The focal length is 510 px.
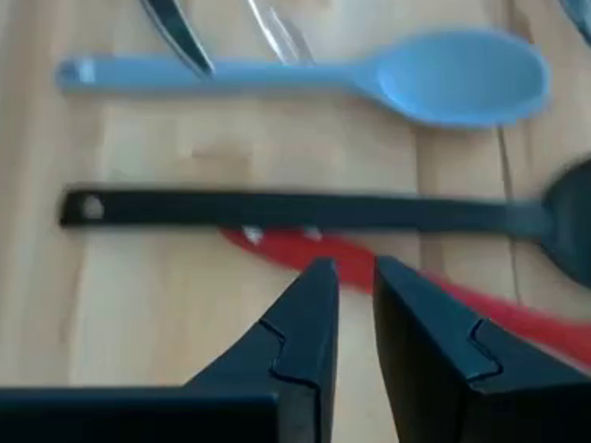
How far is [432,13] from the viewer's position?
0.914 feet

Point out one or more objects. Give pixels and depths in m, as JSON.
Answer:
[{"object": "red spatula", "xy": [566, 328], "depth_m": 0.221}, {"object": "black spoon", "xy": [443, 216], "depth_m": 0.233}]

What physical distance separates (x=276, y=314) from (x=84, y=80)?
0.854ft

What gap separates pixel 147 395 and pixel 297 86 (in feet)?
0.831

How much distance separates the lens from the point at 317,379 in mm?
62

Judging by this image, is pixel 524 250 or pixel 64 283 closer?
pixel 524 250

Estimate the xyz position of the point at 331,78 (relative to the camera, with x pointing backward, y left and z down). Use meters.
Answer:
(-0.265, -0.019, -0.076)

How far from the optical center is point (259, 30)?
29.3 centimetres

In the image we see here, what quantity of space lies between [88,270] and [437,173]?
7.48 inches

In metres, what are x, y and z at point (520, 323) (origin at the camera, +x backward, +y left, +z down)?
(-0.225, -0.100, 0.045)

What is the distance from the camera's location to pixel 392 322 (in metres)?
0.091

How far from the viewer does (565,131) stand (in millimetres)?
251

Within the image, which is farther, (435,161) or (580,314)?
(435,161)

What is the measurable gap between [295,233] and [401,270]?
0.487 ft

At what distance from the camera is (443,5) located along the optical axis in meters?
0.278

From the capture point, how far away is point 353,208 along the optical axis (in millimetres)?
239

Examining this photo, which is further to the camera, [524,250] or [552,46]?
[552,46]

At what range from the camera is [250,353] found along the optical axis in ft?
0.219
